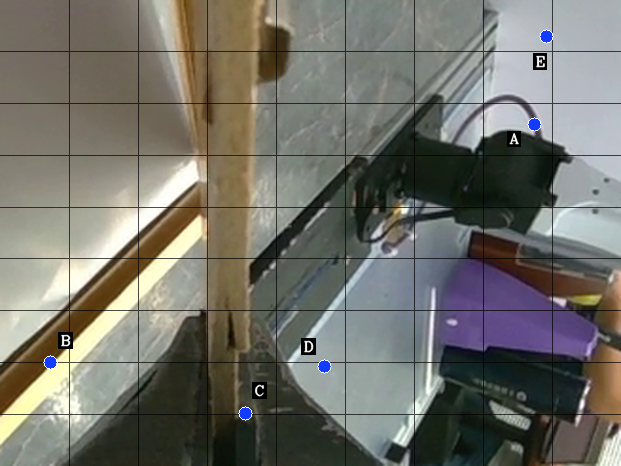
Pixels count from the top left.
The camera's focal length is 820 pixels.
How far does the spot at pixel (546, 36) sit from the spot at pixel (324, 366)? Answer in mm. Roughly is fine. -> 508 millimetres
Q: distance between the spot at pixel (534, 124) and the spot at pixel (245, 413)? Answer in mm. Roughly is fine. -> 1045 millimetres
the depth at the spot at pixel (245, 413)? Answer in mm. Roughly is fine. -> 98 millimetres
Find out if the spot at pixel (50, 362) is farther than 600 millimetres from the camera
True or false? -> False
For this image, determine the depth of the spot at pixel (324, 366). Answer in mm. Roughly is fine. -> 804 millimetres
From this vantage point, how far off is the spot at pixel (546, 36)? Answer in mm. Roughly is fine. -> 1024 millimetres
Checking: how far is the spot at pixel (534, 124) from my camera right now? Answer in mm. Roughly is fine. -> 1087 millimetres
